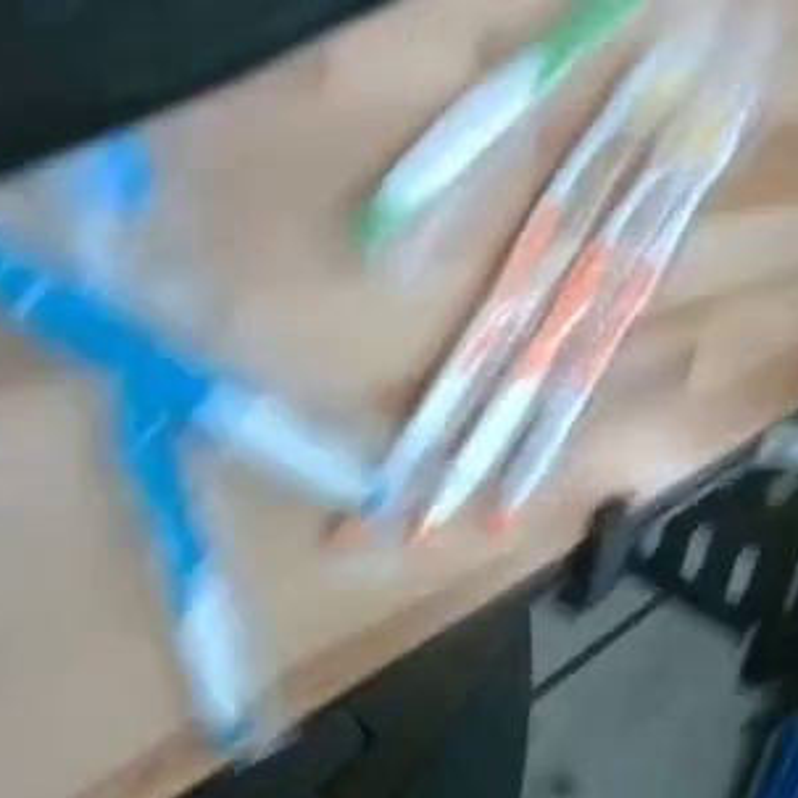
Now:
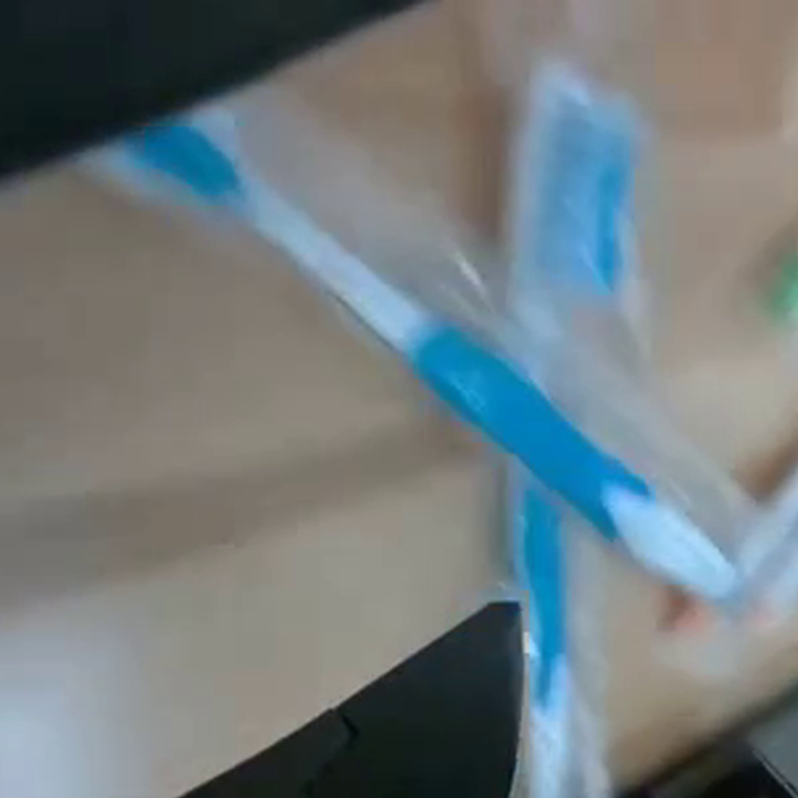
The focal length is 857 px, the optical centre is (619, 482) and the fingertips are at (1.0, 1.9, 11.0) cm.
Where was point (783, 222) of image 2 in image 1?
[360, 168]
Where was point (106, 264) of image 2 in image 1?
out of view
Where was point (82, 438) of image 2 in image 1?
out of view
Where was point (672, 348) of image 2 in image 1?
[259, 283]
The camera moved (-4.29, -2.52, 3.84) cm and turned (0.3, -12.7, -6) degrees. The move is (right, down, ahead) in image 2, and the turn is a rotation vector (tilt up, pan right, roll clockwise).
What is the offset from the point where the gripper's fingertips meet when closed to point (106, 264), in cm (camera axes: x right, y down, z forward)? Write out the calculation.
Match in image 1: out of view, so can't triangulate
Depth: about 9.6 cm
Right of the camera = (x - centre x) * depth / focal length = (106 - 619) * 9.6 / 857 = -5.7 cm
Down from the camera = (y - centre y) * depth / focal length = (264 - 482) * 9.6 / 857 = -2.4 cm
Offset = (right, down, depth) - fingertips = (-5.7, -2.4, 9.6) - (1.0, 1.9, 11.0) = (-6.7, -4.3, -1.4) cm
Between the fingers? no
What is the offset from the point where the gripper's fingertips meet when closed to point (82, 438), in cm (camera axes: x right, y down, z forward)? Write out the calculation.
Match in image 1: out of view, so can't triangulate
Depth: about 10.4 cm
Right of the camera = (x - centre x) * depth / focal length = (82 - 619) * 10.4 / 857 = -6.5 cm
Down from the camera = (y - centre y) * depth / focal length = (438 - 482) * 10.4 / 857 = -0.5 cm
Offset = (right, down, depth) - fingertips = (-6.5, -0.5, 10.4) - (1.0, 1.9, 11.0) = (-7.5, -2.4, -0.6) cm
Between the fingers? no
